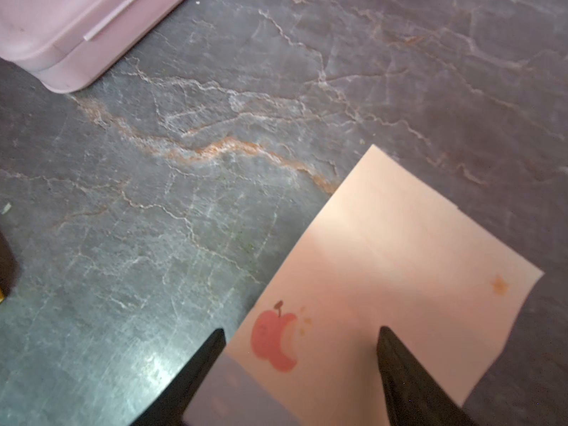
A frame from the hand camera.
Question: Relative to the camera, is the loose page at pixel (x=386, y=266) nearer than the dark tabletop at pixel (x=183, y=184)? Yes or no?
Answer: yes

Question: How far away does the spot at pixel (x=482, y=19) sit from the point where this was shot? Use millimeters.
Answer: Roughly 122 mm from the viewpoint.

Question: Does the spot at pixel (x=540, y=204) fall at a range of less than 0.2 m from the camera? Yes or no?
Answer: yes

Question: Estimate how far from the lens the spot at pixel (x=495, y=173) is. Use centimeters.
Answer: That's 10.7 cm.

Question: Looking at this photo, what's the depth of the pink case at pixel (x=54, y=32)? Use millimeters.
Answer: Close to 116 mm.

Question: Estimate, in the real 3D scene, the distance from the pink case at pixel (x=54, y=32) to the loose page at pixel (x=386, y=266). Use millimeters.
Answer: Best guess: 183 mm.

